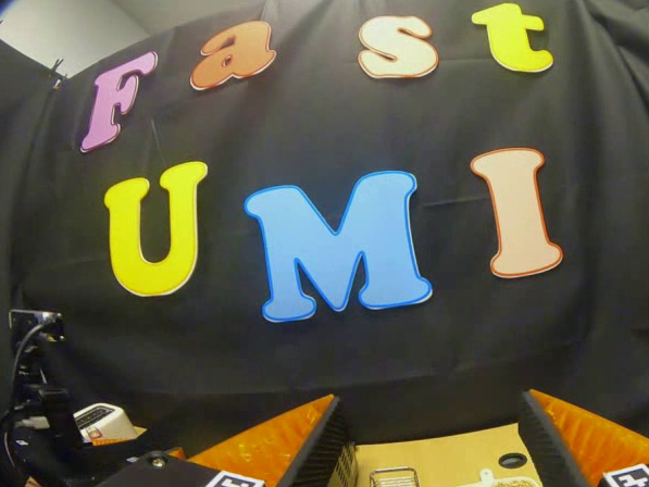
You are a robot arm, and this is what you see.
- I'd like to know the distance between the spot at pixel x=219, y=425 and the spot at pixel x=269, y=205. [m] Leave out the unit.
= 0.61
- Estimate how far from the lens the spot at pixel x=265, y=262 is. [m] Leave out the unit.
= 0.72
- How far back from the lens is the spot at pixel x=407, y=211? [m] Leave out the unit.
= 0.68
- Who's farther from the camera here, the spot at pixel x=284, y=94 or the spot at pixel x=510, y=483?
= spot at pixel x=284, y=94
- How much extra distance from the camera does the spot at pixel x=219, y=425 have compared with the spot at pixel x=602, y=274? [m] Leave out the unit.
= 0.16
